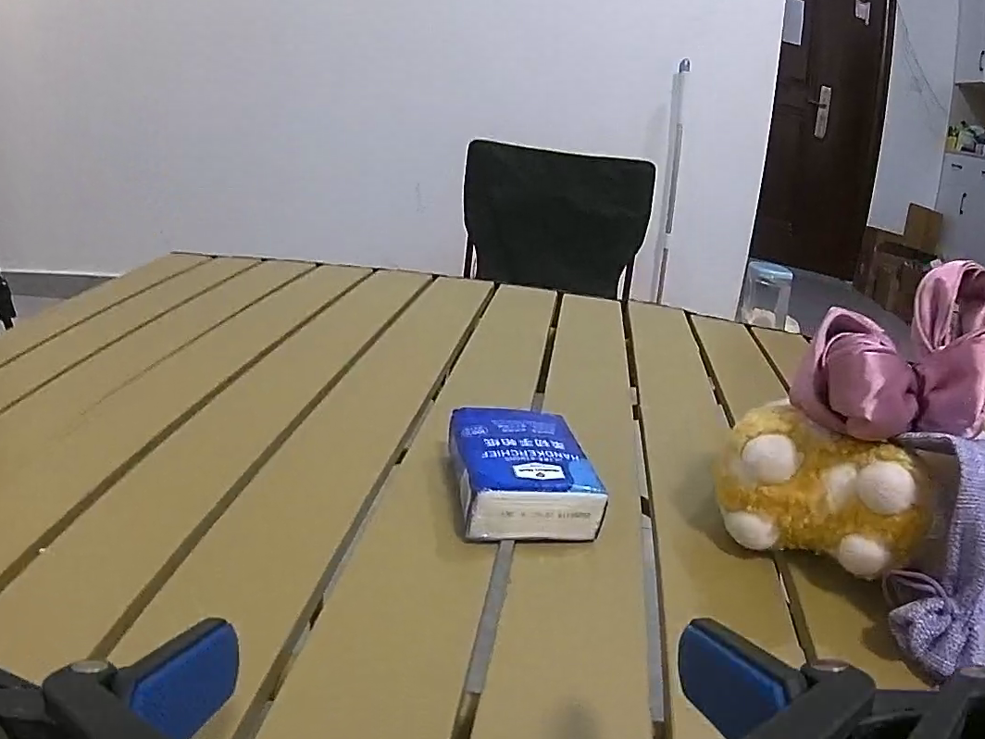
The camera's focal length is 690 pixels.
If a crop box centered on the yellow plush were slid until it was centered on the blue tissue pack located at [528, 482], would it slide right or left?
left

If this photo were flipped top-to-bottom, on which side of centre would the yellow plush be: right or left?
right

